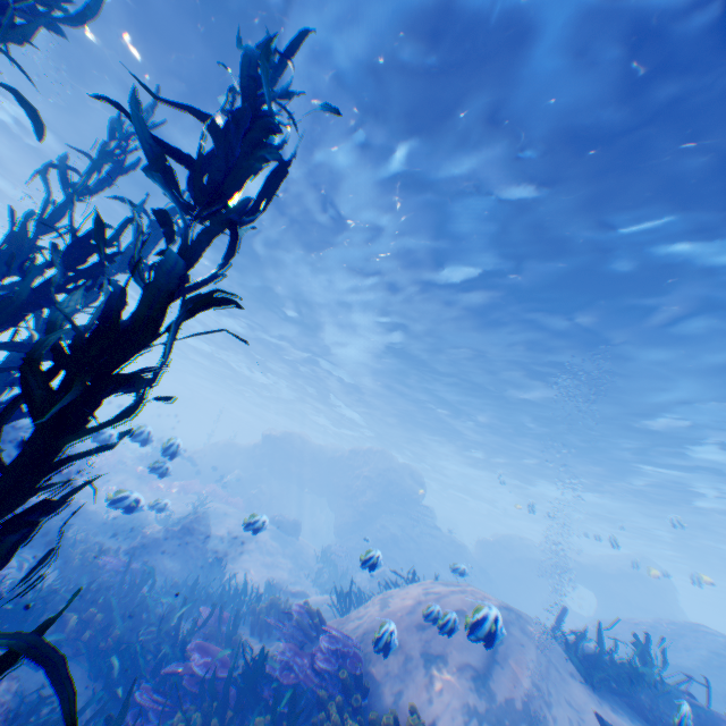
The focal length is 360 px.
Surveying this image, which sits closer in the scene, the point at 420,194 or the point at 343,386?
the point at 420,194

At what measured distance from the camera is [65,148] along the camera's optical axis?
14852mm

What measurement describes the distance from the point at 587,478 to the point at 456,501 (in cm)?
3426

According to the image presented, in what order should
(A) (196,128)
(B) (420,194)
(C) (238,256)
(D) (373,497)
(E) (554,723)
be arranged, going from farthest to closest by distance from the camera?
(D) (373,497)
(C) (238,256)
(A) (196,128)
(B) (420,194)
(E) (554,723)

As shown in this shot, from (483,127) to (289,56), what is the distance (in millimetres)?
6497

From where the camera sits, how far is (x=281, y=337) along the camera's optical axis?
24109mm

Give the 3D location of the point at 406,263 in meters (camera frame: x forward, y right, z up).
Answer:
(13.27, 1.60, 3.63)

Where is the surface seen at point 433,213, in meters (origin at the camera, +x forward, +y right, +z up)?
(10.89, 2.13, 4.48)

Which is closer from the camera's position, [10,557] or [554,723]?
[10,557]

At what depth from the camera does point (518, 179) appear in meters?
9.04

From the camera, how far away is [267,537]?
19594mm

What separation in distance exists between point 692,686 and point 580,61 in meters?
21.7

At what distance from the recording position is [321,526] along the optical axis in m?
36.8

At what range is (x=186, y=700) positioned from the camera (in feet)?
20.0

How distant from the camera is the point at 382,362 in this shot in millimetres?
21578

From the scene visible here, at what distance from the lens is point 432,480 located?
4872 centimetres

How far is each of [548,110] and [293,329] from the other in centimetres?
1713

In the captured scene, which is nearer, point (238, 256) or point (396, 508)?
point (238, 256)

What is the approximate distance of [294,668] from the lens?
6648 millimetres

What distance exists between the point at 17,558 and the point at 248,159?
493 inches

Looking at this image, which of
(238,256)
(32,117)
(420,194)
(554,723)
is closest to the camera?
(32,117)

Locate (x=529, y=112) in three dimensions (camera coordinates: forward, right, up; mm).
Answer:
(7715, 3532, 5316)

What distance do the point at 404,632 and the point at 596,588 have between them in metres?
31.3
